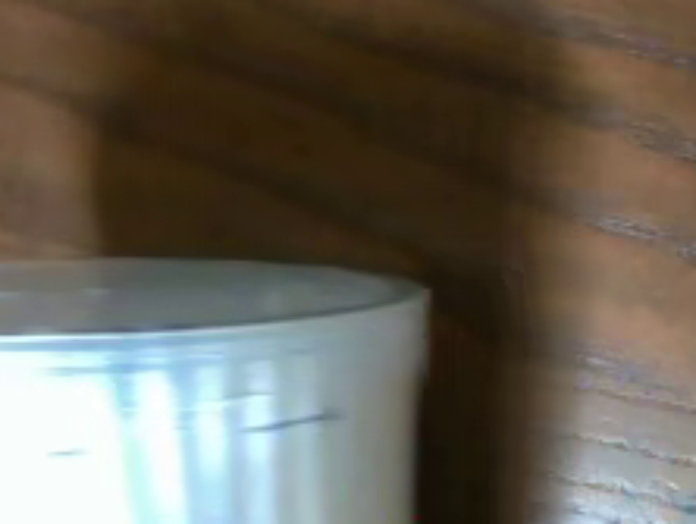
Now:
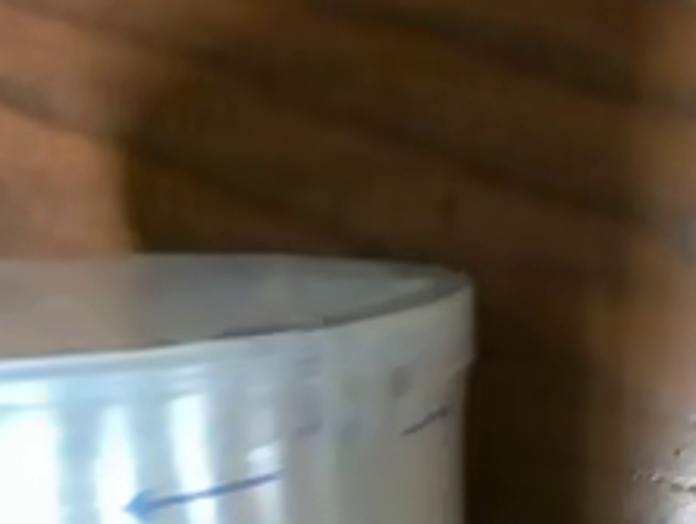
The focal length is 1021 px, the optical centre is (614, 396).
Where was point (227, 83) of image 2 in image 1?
[320, 117]
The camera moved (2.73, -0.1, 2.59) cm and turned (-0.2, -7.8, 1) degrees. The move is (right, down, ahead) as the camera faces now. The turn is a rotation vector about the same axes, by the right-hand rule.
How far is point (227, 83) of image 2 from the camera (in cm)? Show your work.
Same point in image 1: (320, 117)
Lens distortion: small
With the camera's turn undone = (320, 117) rotated by (0.2, 7.8, -1) degrees = (461, 125)
Disparity in x = 461 - 227 = 234 px
Pixels from centre = 461 - 614 = -153 px
Depth = (focal length * move right - pixels from centre * move ahead) / disparity = (1021 * 2.73 - (-153) * 2.59) / 234 = (2787.33 - (-396.27)) / 234 = 3183.6 / 234 = 13.6 cm
